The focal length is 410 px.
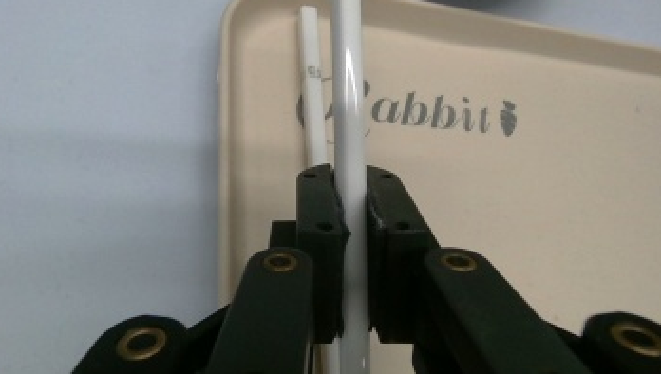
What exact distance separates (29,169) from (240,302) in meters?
0.092

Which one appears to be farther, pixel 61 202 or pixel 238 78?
pixel 238 78

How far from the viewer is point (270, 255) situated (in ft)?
0.245

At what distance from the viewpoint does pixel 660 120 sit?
8.79 inches

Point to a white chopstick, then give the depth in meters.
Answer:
(348, 67), 0.101 meters

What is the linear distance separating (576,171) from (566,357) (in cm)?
15.6

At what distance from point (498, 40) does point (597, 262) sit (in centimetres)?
10.9

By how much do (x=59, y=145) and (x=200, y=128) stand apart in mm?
42

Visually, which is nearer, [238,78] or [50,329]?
[50,329]

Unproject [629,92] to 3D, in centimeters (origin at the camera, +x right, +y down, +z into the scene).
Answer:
(15.9, -5.0, 22.5)

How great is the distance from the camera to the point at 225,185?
0.115m

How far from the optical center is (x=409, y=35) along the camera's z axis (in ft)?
0.612

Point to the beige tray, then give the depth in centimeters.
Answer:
[530,238], 16.1 centimeters

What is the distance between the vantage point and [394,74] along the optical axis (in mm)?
173

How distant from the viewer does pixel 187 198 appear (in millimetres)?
127

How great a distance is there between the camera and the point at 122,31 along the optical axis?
0.475ft

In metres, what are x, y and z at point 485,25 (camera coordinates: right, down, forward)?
(0.071, -0.074, 0.194)

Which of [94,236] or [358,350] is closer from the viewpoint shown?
[358,350]

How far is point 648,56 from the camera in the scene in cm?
22.9
